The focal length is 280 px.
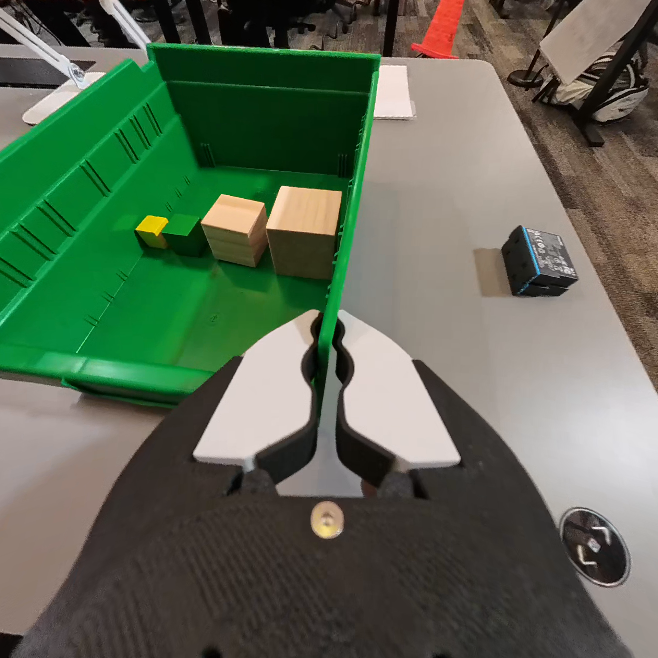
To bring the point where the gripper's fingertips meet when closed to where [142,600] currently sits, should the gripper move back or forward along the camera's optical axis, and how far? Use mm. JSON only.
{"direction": "back", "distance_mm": 105}

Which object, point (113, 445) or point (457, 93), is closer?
point (113, 445)

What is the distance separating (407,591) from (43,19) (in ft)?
8.881

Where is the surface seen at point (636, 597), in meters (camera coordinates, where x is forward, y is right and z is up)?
(0.141, 0.157, -0.138)

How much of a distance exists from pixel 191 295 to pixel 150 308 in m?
0.033

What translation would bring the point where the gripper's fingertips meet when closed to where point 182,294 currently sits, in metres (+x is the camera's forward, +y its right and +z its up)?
(0.085, -0.122, 0.022)

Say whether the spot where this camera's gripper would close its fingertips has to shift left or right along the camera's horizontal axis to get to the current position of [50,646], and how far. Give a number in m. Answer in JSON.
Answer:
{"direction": "left", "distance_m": 0.039}

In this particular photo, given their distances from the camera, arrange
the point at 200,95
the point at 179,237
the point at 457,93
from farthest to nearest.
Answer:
1. the point at 457,93
2. the point at 200,95
3. the point at 179,237

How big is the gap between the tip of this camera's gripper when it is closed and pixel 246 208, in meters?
0.132

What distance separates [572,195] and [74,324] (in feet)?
6.442

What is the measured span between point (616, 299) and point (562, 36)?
68.09 inches

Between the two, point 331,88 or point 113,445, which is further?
point 331,88

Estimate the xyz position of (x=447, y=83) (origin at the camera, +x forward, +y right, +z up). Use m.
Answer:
(0.442, 0.190, 0.393)

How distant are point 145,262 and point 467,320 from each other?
282mm

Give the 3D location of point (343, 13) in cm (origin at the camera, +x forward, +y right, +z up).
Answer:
(275.4, 14.2, 314.3)

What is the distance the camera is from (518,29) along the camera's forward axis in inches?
103.38

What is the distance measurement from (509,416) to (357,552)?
18.4 cm

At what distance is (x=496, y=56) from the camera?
2.315 meters

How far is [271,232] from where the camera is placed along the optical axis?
0.201 meters

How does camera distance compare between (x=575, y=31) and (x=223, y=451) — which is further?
(x=575, y=31)

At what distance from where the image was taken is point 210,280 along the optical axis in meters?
0.237

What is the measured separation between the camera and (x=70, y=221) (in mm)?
196

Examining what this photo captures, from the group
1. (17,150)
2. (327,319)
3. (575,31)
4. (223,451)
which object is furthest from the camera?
(575,31)

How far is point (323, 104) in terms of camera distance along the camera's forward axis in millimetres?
255

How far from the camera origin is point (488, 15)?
112.29 inches

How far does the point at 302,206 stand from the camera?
211 millimetres

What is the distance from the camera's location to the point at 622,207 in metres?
1.345
